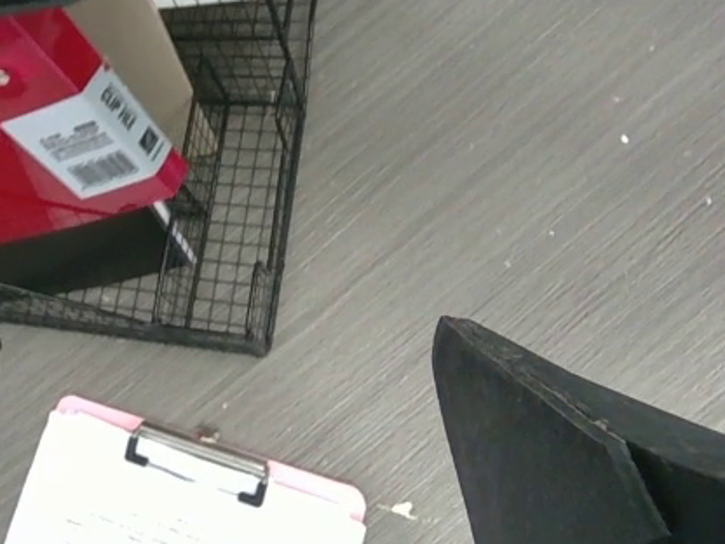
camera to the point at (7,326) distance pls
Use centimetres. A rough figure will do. 52 cm
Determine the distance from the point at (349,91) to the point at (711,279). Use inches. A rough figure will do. 10 in
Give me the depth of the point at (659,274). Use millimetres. 501 mm
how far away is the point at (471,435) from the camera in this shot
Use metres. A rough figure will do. 0.13 m
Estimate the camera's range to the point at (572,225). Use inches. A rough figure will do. 20 in
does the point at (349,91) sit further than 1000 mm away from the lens No
